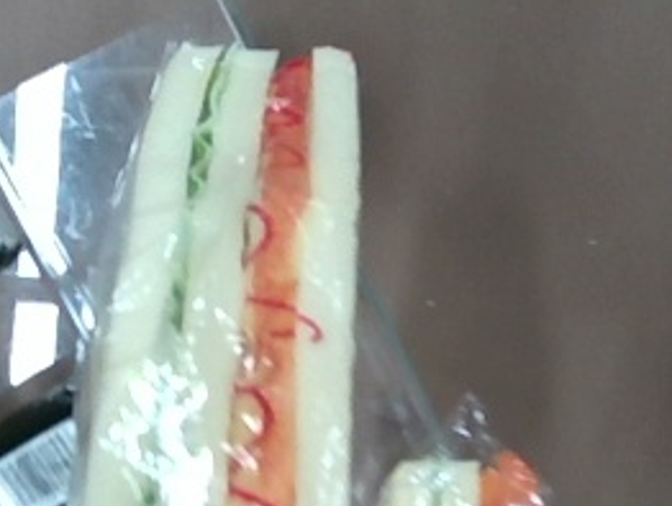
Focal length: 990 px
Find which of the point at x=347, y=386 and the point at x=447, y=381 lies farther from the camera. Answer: The point at x=447, y=381
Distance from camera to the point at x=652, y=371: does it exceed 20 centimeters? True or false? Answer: True
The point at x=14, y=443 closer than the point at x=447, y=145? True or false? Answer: True
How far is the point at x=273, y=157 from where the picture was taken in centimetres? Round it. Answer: 23 centimeters
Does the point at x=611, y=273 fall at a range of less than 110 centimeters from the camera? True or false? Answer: True
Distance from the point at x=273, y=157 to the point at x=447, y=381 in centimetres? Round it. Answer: 23 centimeters
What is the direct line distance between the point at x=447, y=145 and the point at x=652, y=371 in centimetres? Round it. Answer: 14 centimeters
